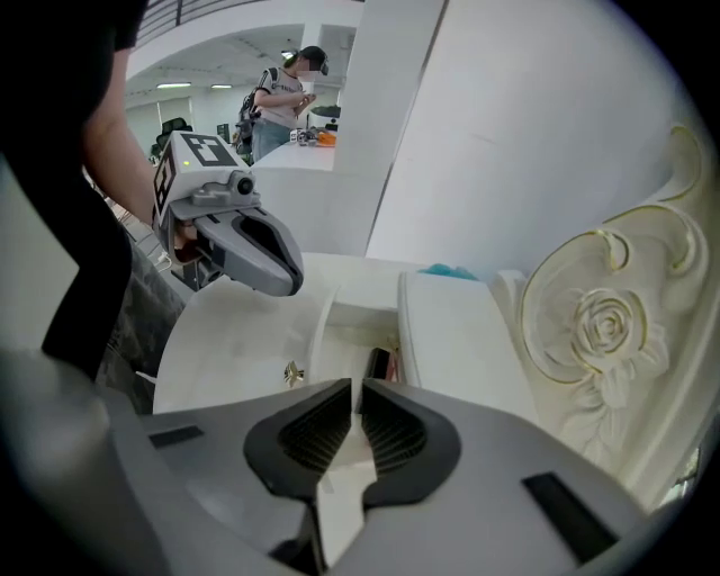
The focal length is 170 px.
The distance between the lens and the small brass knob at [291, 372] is 137mm.
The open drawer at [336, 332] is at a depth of 206mm.
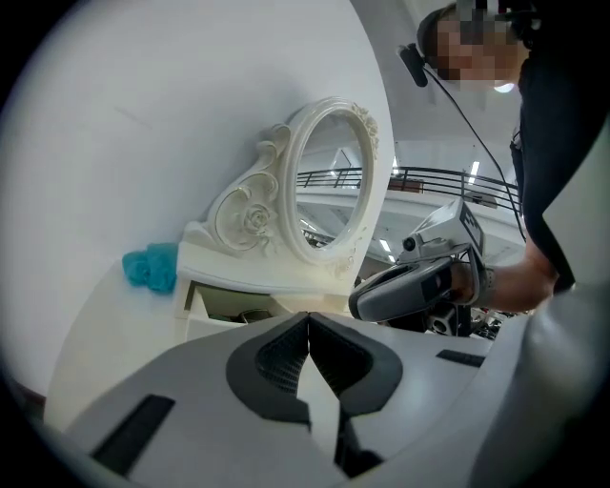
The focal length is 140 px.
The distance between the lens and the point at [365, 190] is 682mm.
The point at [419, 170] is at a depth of 2599mm.
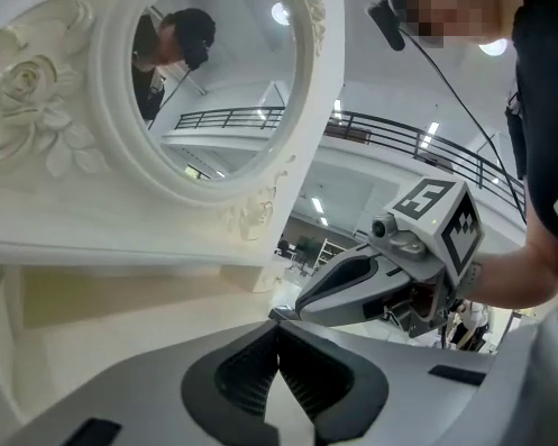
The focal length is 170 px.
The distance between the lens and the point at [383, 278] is 130mm.
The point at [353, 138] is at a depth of 2849mm.
